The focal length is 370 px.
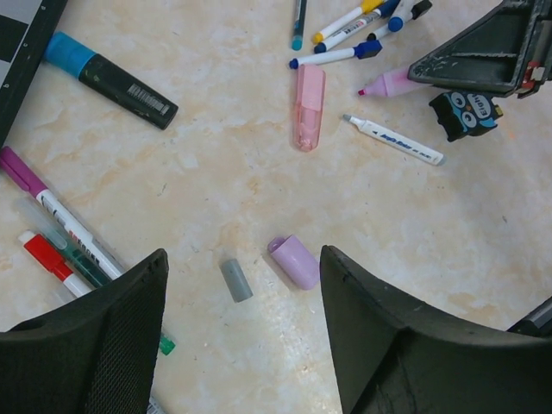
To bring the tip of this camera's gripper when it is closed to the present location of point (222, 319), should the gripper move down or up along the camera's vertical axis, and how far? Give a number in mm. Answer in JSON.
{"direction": "down", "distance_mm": 62}

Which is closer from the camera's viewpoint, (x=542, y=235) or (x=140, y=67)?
(x=140, y=67)

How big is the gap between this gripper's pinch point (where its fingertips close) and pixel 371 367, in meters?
0.070

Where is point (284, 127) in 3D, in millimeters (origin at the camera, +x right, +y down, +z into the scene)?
(7, -71, 332)

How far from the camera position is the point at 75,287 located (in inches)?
9.03

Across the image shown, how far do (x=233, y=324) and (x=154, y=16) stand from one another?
0.269 m

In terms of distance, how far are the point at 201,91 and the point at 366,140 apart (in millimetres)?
159

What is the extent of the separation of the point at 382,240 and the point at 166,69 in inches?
9.33

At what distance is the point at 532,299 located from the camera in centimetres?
37.4

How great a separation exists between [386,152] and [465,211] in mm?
98

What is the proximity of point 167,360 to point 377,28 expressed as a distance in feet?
1.245

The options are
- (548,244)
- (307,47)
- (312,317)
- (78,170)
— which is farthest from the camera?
(548,244)

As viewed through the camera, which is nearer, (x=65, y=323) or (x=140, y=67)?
(x=65, y=323)

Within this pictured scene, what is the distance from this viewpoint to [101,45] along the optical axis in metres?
0.293

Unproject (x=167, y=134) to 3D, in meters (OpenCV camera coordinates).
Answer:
(-0.087, -0.058, 0.292)

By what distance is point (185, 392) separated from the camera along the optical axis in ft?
0.801

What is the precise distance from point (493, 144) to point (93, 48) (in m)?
0.409

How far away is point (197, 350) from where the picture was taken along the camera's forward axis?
25.5 centimetres

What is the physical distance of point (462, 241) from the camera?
365mm

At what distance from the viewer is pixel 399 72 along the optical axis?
35.5cm

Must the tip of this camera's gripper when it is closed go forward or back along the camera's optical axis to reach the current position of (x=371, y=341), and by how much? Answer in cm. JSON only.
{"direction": "back", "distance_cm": 5.8}

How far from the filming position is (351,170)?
34.4 centimetres

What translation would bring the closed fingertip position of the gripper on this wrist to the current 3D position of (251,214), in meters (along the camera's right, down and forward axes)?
(-0.008, -0.014, 0.149)

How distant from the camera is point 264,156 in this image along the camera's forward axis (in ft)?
1.039

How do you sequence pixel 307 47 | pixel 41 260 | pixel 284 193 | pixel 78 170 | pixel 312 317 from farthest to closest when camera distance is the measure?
pixel 307 47, pixel 284 193, pixel 312 317, pixel 78 170, pixel 41 260

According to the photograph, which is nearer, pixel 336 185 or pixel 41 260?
pixel 41 260

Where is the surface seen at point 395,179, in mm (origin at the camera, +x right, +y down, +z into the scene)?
(111, -25, 358)
